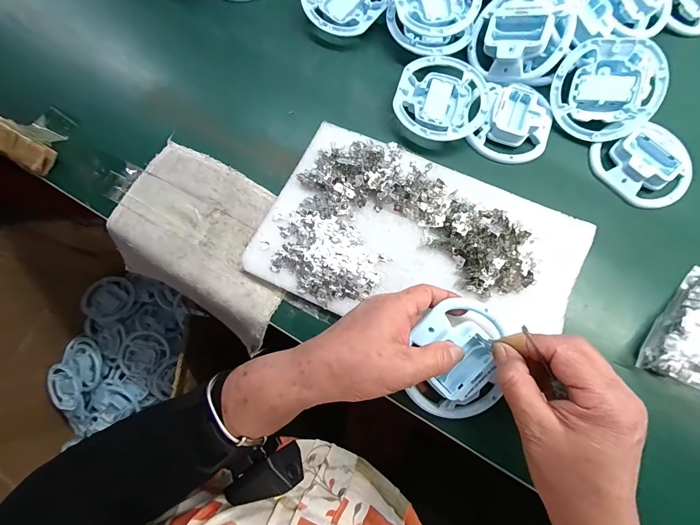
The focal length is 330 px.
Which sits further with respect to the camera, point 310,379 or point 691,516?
point 691,516

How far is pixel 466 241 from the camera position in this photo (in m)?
0.32

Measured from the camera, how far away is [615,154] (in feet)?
1.17

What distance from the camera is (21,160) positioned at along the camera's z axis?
36.8 centimetres

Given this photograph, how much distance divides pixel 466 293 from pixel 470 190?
4.24 inches

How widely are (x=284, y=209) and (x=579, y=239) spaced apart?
0.30 m

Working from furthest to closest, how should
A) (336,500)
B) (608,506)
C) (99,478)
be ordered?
(336,500) > (99,478) > (608,506)

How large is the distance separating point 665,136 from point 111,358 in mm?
1060

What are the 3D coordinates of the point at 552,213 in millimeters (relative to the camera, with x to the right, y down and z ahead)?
(208, -51, 336)

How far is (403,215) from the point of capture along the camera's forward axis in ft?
1.08

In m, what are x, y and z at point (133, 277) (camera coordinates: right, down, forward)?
(-0.559, 0.038, 0.840)

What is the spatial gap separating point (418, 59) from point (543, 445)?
0.39 metres

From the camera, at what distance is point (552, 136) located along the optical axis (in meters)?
0.38

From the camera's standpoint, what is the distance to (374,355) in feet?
0.75

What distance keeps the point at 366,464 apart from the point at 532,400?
266 mm

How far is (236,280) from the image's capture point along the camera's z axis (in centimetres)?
31.9

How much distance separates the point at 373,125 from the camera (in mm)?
375

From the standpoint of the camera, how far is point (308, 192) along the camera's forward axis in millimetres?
335

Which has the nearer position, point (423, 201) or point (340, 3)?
point (423, 201)

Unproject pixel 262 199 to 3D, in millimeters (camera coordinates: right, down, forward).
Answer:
(-92, -67, 344)

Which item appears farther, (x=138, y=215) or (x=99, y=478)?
(x=138, y=215)

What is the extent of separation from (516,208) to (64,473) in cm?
47.7

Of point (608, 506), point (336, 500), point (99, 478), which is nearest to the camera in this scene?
point (608, 506)
